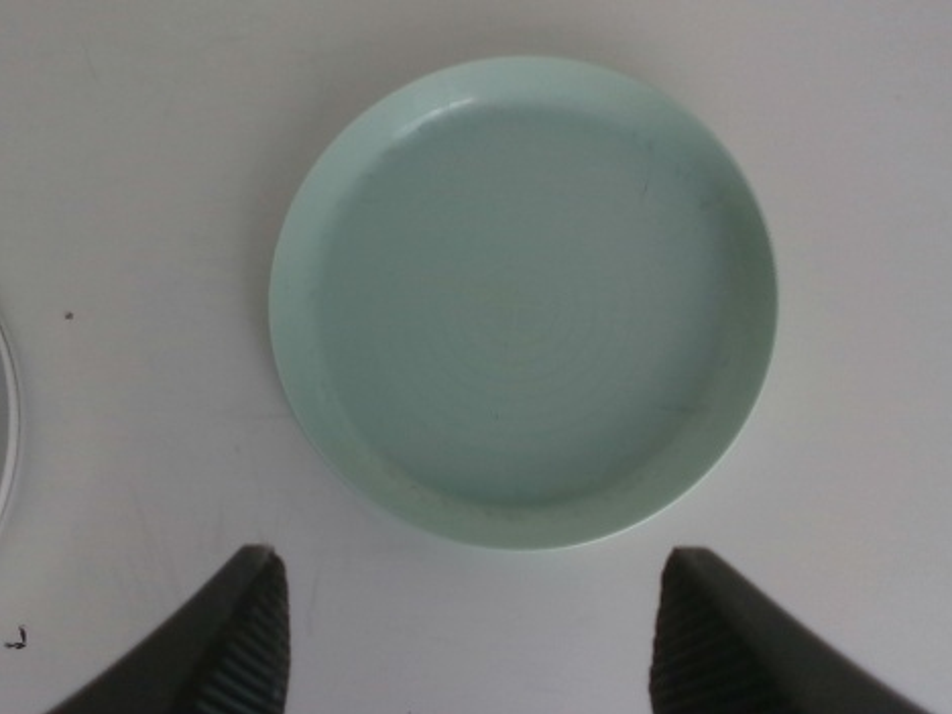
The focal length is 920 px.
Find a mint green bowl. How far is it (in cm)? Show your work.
Location: (523, 295)
Opposite edges: (271, 303), (776, 303)
Size in the image = 776 − 271 = 505 px
Physical size ≈ 18.6 cm
Depth = focal length × physical size ÷ size in the image = 920 × 18.6 ÷ 505 = 33.9 cm
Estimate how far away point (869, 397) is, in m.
0.333
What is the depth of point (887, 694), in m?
0.083
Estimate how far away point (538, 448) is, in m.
0.342
